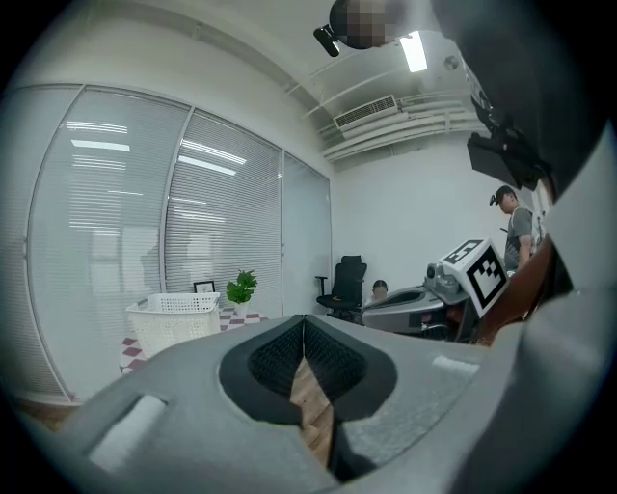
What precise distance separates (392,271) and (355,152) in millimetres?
2058

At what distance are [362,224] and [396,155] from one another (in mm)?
1361

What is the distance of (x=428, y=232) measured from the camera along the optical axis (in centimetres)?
174.2

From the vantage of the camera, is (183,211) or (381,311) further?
(183,211)

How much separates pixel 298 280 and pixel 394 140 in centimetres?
253.3

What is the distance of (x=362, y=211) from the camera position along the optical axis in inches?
93.05

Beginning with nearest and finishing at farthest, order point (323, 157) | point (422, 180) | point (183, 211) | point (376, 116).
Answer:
point (183, 211) → point (376, 116) → point (422, 180) → point (323, 157)

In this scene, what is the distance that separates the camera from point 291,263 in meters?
1.737

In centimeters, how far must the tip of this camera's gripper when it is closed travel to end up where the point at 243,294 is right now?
89.5

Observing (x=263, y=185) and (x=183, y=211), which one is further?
(x=263, y=185)

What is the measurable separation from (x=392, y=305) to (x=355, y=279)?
6.882 ft

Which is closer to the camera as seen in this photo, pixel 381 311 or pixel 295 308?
pixel 381 311

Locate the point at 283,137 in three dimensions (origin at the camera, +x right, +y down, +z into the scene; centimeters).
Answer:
(-28.8, -144.6, 169.1)

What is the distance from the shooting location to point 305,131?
204.8 centimetres

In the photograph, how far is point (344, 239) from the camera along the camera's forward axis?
8.273ft

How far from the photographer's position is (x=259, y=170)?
4.677ft

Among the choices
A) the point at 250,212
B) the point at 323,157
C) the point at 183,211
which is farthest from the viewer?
the point at 323,157

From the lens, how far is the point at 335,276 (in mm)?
2408

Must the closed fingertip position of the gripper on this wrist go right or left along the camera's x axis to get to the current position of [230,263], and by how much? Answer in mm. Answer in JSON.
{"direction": "left", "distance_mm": 650}

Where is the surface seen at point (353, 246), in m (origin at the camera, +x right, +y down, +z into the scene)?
(0.821, 0.029, 2.423)

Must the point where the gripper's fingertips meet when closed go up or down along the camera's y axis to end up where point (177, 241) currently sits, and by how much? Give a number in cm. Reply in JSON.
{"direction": "up", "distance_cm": 7.6}

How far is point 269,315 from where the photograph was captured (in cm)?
144.3

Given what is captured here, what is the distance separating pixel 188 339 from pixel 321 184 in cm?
249.4

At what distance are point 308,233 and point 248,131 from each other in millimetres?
1463

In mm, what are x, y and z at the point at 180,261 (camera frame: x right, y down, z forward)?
(-900, 124, 862)

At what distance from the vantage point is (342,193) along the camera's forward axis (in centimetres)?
259.2

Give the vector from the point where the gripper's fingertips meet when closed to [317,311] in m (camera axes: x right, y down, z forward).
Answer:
(0.180, 0.964, 2.001)
